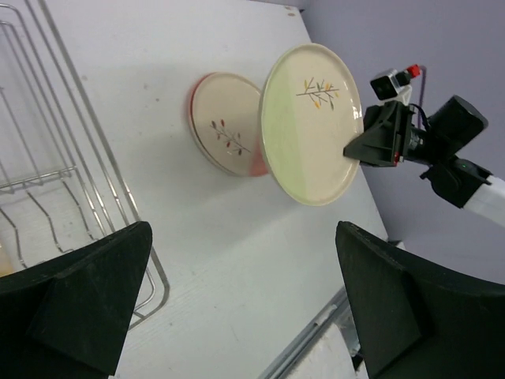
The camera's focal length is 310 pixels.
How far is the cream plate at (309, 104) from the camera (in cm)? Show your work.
Real size ~ 20.0 cm
Edges: (307, 44), (315, 204)
Size in the image = sqrt((315 - 307)**2 + (204 - 44)**2) = 160 px
Distance = focal length * real size / size in the image = 310 * 20.0 / 160 = 38.8 cm
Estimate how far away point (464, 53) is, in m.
0.67
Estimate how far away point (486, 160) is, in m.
0.71
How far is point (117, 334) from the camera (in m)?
0.12
